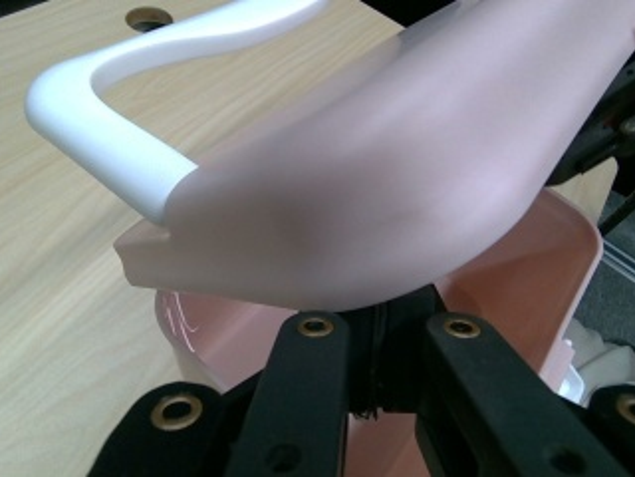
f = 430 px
Between pixel (564, 209) and the lid seen at (381, 169), the lens is nearest to the lid seen at (381, 169).
The z-distance from the camera to pixel (163, 88) is forty-two centimetres.
Between pixel (318, 287) and pixel (12, 277), the more distant from the lens is pixel (12, 277).
The depth of pixel (354, 187) is eight centimetres.
The camera depth at pixel (469, 382) is six centimetres.
The range from the camera to pixel (348, 340) is seven centimetres.
